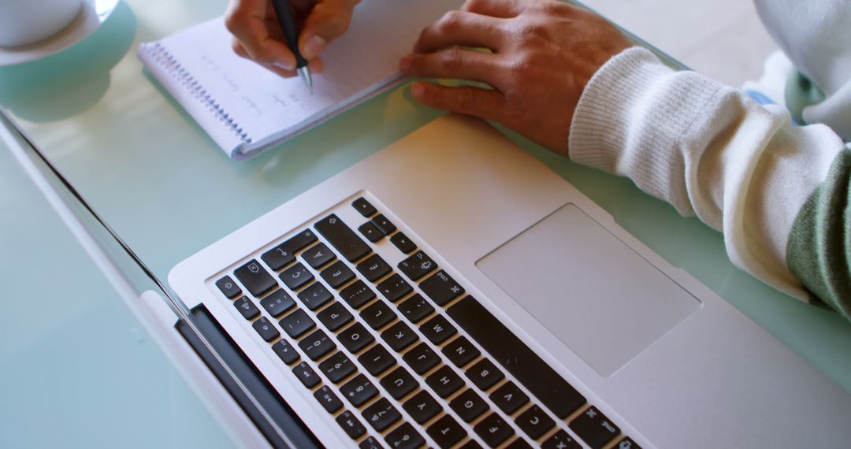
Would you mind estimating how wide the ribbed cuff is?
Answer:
It's about 9.3 centimeters across.
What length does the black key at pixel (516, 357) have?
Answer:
It's about 9.2 centimeters long.
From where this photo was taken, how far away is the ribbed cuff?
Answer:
That's 72.6 centimeters.
